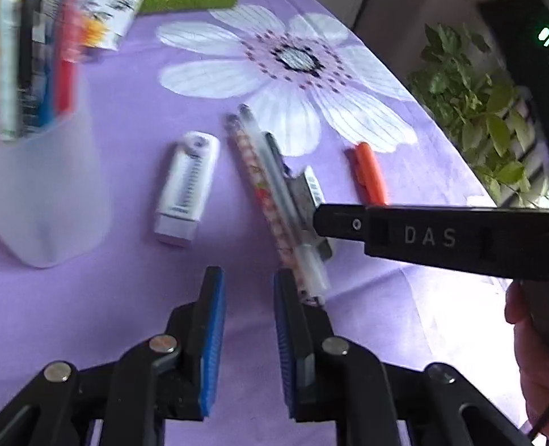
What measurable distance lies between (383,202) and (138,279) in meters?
0.164

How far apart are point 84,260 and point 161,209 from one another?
53mm

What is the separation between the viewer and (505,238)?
0.272ft

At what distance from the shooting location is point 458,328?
20.3cm

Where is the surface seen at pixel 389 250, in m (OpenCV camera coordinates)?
(0.039, 0.010, 0.114)

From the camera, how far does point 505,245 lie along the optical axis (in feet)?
0.273

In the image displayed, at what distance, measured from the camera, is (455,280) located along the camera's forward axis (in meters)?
0.222

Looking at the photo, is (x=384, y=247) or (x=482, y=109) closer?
(x=384, y=247)

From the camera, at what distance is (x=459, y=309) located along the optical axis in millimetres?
211

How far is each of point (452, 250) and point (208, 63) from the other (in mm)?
261

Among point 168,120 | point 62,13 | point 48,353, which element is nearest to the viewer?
point 62,13

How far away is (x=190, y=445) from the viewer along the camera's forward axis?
0.138 m

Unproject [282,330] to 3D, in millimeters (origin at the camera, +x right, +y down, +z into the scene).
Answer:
(2, 30, 94)

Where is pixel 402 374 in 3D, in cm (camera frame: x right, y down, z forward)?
(3.2, 3.8, 7.7)

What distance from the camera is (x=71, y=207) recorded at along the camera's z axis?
0.461 feet

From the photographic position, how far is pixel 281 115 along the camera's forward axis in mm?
264

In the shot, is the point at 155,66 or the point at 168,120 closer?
the point at 168,120

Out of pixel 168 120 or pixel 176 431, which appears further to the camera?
pixel 168 120

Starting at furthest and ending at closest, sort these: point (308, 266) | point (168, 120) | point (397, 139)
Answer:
point (397, 139) → point (168, 120) → point (308, 266)

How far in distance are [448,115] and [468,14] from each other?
0.288 metres

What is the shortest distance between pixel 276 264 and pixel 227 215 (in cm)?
4.2

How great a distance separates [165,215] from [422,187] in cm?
19.5

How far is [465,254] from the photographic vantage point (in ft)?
0.304
